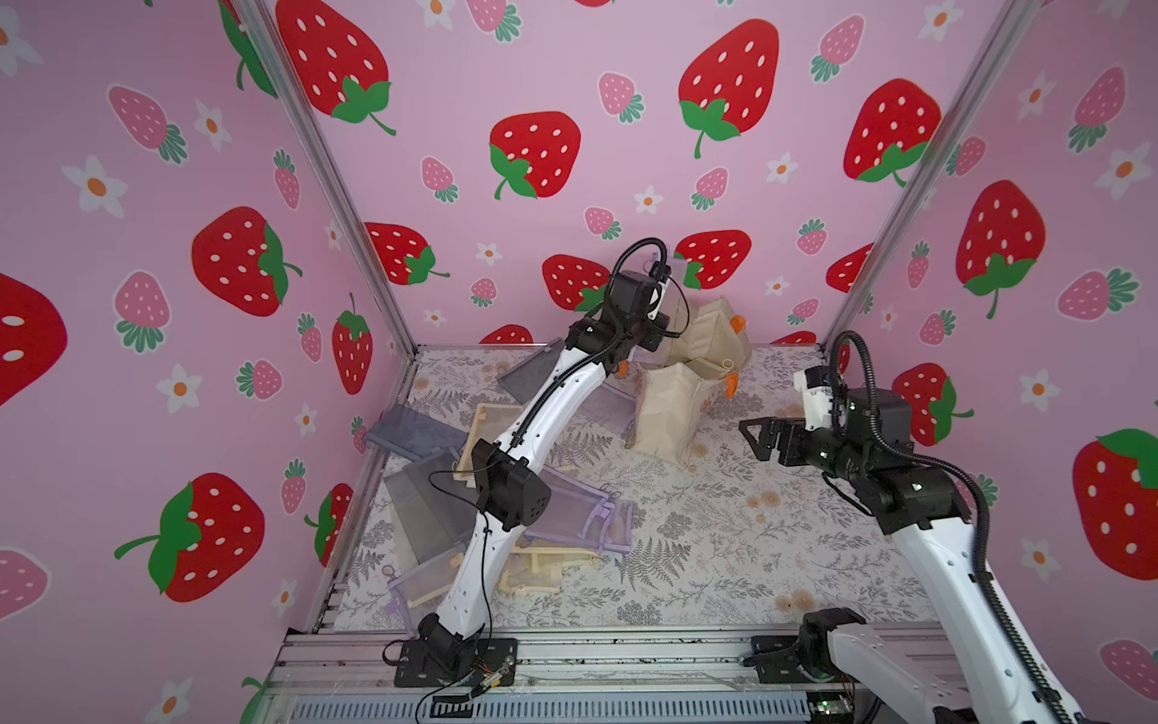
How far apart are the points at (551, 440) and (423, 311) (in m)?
0.755
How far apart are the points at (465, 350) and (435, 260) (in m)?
0.260
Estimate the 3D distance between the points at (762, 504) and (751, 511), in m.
0.030
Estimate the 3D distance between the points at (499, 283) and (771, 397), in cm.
75.4
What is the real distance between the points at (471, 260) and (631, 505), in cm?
68.9
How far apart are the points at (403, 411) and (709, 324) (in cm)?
78.8
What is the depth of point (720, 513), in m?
0.933
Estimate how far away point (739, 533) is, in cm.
90.3
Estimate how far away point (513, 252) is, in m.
1.057
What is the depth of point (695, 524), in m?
0.915
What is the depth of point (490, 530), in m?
0.622
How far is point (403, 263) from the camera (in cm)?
106.8
